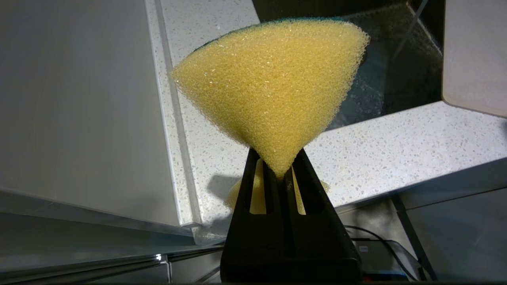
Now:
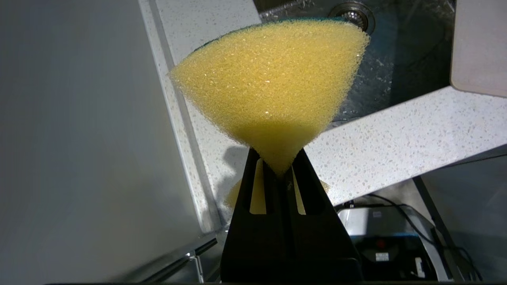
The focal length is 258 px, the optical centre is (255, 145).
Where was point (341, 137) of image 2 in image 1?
[334, 140]
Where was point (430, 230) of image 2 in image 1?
[418, 269]
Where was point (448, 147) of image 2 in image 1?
[442, 158]
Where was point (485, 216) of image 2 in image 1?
[472, 256]
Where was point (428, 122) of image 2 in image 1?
[421, 132]
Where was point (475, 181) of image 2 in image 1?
[461, 218]
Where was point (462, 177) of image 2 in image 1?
[448, 214]
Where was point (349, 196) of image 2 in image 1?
[342, 200]
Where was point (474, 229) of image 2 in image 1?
[462, 271]
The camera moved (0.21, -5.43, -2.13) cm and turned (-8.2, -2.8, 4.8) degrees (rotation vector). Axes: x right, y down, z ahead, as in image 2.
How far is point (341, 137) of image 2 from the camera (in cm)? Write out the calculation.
Match in image 1: (334, 140)
Lens distortion: small
With the camera's turn undone = (334, 140) rotated by (8.2, 2.8, -4.8) degrees = (347, 95)
Shift in y = 95 - 137 = -42 px
Pixels from centre = 95 - 145 = -50 px
Depth = (focal length * move down - pixels from centre * move ahead) / shift = (258 * (-5.43) - (-50) * (-2.13)) / (-42) = (-1400.94 - 106.5) / (-42) = -1507.44 / (-42) = 35.9 cm
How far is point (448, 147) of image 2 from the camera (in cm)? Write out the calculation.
Match in image 1: (442, 158)
Lens distortion: small
With the camera's turn undone = (442, 158) rotated by (8.2, 2.8, -4.8) degrees = (462, 104)
Shift in y = 104 - 147 = -43 px
Pixels from centre = 104 - 145 = -41 px
Depth = (focal length * move down - pixels from centre * move ahead) / shift = (258 * (-5.43) - (-41) * (-2.13)) / (-43) = (-1400.94 - 87.33) / (-43) = -1488.27 / (-43) = 34.6 cm
